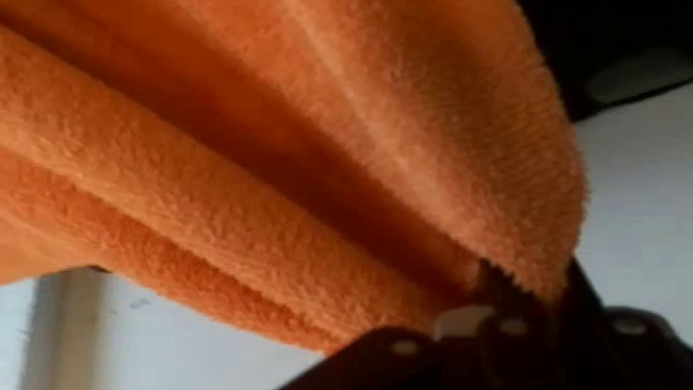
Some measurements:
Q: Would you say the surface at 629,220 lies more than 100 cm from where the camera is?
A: Nope
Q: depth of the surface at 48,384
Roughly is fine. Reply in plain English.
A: Looks like 64 cm.
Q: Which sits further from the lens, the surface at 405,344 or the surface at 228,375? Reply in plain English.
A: That would be the surface at 228,375.
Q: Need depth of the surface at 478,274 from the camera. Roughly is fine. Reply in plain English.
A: About 16 cm from the camera.
